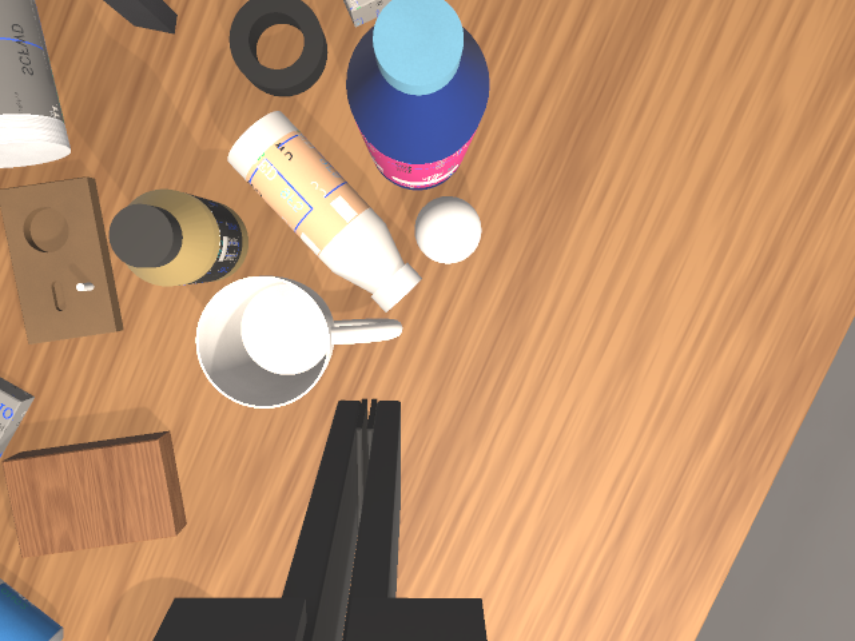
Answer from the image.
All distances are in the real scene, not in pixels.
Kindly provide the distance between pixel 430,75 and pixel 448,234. About 16 centimetres
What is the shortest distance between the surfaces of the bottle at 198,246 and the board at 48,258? About 4 centimetres
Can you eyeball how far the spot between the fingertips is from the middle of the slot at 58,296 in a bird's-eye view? About 21 centimetres
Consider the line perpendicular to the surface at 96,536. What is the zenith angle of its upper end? About 0°
